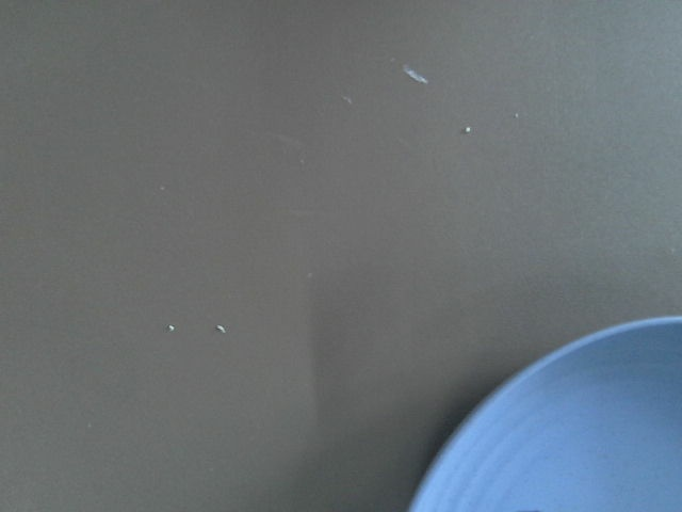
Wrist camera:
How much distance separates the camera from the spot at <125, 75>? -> about 181 millimeters
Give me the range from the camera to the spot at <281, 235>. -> about 189 millimeters
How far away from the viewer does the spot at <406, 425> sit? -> about 196 millimeters
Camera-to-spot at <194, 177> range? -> about 185 millimeters
